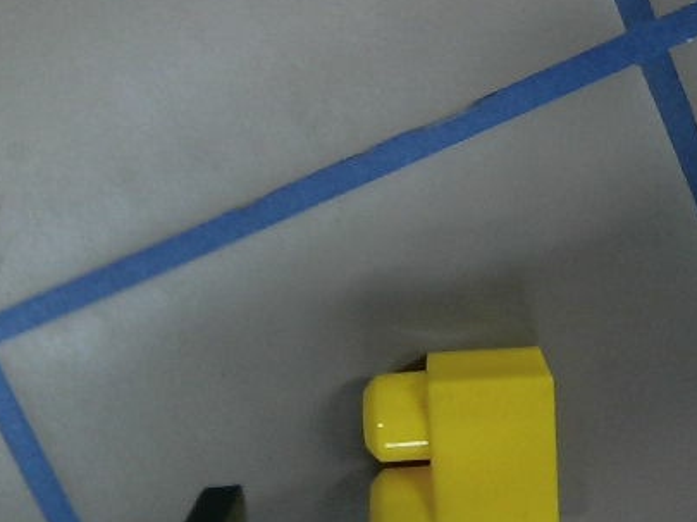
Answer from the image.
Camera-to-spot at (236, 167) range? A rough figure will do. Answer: 10 inches
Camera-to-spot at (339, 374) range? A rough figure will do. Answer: 11 inches
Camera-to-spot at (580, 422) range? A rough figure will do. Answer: 10 inches
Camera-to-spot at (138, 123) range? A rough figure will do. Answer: 10 inches
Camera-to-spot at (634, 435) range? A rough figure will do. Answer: 10 inches
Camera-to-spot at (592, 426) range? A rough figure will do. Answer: 10 inches
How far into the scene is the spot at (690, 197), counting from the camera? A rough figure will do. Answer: 10 inches
